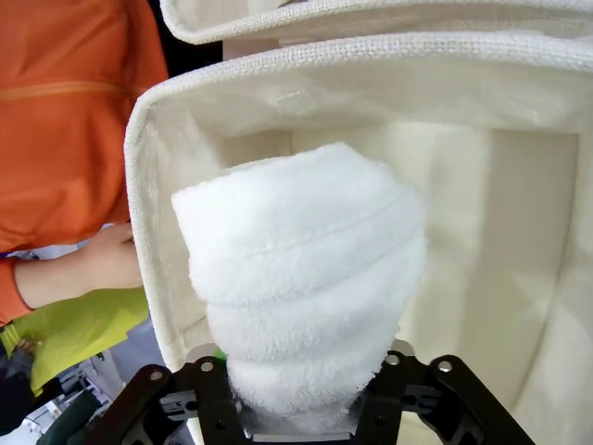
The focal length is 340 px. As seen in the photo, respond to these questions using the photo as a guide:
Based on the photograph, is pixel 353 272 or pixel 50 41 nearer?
pixel 353 272

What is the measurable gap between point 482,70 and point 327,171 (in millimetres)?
53

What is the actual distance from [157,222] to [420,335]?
198 mm

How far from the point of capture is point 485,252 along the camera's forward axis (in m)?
0.191

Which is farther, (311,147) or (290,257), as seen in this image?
(311,147)

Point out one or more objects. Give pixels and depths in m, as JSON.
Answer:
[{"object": "white towel", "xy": [306, 297], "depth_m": 0.085}]

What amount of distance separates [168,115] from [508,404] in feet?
0.995

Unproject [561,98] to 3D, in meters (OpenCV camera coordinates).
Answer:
(0.090, -0.044, 0.081)

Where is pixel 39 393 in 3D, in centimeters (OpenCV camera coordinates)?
(-104.0, 67.1, 94.9)

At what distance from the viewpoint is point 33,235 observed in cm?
30.6

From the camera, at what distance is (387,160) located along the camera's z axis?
209 millimetres

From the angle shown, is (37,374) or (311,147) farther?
(37,374)

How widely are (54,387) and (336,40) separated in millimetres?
1617

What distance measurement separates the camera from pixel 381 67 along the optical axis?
0.084 meters

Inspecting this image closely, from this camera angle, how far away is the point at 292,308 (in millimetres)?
85

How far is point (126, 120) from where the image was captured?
13.30 inches

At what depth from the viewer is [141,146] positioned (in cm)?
13.9

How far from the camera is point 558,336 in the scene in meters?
0.165
